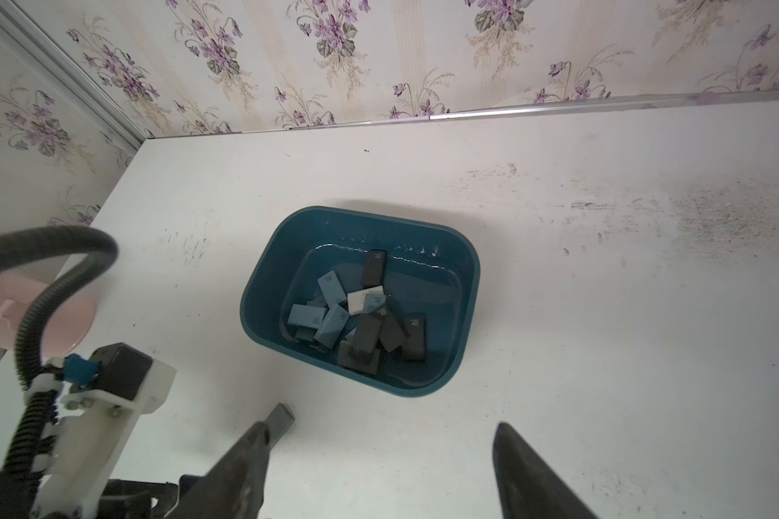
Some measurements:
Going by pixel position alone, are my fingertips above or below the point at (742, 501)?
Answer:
above
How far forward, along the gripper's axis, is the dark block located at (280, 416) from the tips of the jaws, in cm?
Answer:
approximately 16.5 cm
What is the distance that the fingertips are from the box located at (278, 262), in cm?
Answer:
approximately 32.1 cm
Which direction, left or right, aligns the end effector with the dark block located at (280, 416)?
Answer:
left
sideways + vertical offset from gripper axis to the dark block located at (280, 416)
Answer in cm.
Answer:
10.6 cm to the left / 19.6 cm down
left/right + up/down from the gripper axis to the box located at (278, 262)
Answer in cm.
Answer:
12.6 cm to the left / 7.9 cm down
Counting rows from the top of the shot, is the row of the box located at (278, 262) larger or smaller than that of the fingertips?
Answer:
smaller
